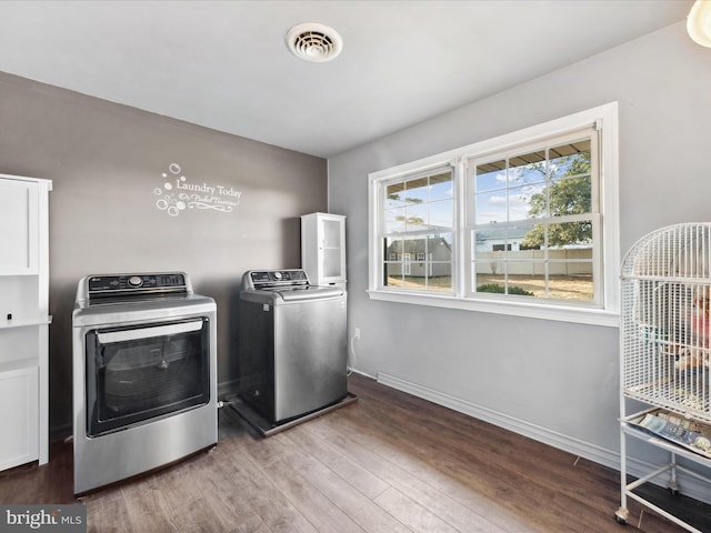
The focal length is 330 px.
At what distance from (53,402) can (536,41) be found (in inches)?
150

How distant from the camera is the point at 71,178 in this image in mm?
2307

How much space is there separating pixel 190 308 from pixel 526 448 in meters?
2.34

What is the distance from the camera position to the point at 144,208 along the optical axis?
8.59ft

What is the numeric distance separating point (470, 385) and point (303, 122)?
8.53ft

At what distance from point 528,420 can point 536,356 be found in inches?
17.9

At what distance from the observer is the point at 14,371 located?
190 cm

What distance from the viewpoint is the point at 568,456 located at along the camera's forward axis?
2029 mm

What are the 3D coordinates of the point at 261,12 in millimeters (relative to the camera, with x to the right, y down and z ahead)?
(-462, -1249, 1607)

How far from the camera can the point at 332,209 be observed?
3836mm

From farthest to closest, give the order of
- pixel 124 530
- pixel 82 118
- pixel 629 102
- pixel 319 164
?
1. pixel 319 164
2. pixel 82 118
3. pixel 629 102
4. pixel 124 530

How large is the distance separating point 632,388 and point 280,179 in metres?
3.21

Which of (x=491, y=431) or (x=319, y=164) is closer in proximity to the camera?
(x=491, y=431)

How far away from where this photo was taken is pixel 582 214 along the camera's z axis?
6.81 ft

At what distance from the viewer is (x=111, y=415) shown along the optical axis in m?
1.79

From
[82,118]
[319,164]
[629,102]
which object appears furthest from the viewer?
[319,164]

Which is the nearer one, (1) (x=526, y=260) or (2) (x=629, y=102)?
(2) (x=629, y=102)

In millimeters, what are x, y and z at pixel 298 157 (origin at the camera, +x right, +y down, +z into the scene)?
(-630, -1205, 3600)

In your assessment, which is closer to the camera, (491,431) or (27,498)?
(27,498)

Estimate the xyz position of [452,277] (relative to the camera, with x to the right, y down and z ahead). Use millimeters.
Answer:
(824, 89, 2770)

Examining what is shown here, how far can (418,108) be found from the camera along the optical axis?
2.62 metres

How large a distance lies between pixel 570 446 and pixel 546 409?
0.24 m

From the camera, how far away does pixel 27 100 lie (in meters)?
2.16
